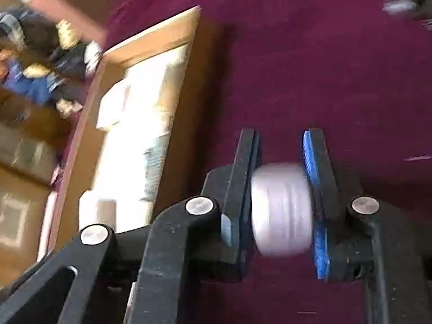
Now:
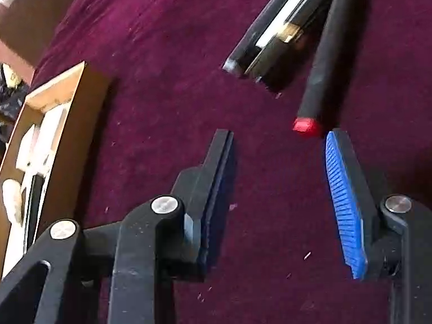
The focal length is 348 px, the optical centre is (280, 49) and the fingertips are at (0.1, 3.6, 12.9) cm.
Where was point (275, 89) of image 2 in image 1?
out of view
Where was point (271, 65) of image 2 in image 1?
out of view
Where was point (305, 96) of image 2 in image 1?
out of view
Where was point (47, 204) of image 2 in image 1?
[168, 157]
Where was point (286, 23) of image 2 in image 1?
out of view
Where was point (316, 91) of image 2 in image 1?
out of view
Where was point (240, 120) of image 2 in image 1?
[408, 64]
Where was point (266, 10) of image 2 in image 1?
out of view
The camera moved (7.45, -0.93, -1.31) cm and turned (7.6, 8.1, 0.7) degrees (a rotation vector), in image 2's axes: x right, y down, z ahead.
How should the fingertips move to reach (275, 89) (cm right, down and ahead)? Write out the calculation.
In image 1: out of view, so can't triangulate
Depth by eye ≈ 21.4 cm
Right of the camera = (x - centre x) * depth / focal length = (275 - 280) * 21.4 / 348 = -0.3 cm
Down from the camera = (y - centre y) * depth / focal length = (89 - 49) * 21.4 / 348 = 2.5 cm
Offset = (right, down, depth) - fingertips = (-0.3, 2.5, 21.4) - (0.1, 3.6, 12.9) = (-0.4, -1.1, 8.5) cm
Would the fingertips close on that exact spot? no
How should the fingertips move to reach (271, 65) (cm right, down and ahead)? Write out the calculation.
In image 1: out of view, so can't triangulate
Depth by eye ≈ 21.0 cm
Right of the camera = (x - centre x) * depth / focal length = (271 - 280) * 21.0 / 348 = -0.5 cm
Down from the camera = (y - centre y) * depth / focal length = (65 - 49) * 21.0 / 348 = 1.0 cm
Offset = (right, down, depth) - fingertips = (-0.5, 1.0, 21.0) - (0.1, 3.6, 12.9) = (-0.6, -2.6, 8.1) cm
Would the fingertips close on that exact spot? no
